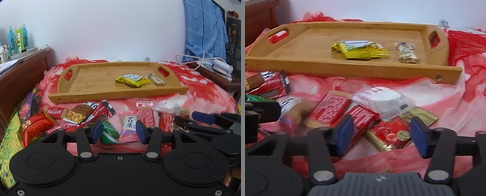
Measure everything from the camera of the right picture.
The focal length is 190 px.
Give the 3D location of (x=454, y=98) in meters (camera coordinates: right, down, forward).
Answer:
(0.105, 0.003, 0.219)

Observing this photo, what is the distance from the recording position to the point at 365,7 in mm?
683

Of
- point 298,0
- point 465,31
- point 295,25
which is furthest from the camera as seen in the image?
point 298,0

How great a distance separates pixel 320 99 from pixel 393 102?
9.2 centimetres

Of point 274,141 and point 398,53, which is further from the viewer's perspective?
point 398,53

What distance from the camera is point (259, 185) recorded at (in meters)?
0.052

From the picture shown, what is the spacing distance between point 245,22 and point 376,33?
433 millimetres

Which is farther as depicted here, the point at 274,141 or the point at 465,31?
the point at 465,31

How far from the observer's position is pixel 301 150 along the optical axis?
86 millimetres

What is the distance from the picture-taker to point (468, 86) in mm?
240

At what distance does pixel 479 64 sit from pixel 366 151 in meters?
0.251

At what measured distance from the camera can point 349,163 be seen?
16.9cm

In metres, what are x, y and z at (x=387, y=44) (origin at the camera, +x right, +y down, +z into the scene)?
(0.043, -0.105, 0.373)

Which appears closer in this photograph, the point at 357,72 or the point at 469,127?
the point at 469,127

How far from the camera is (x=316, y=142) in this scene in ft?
0.279

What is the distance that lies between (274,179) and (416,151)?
136 mm

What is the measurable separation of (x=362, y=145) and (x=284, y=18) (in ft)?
2.573

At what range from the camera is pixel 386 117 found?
19.8 centimetres

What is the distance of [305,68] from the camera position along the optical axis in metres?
0.282

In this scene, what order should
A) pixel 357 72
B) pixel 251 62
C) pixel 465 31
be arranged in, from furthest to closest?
pixel 465 31
pixel 251 62
pixel 357 72

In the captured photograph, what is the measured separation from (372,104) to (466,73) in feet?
0.563

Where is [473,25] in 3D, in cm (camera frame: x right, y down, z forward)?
(41.3, -26.7, 63.3)

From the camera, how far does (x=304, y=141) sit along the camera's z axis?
0.088 meters
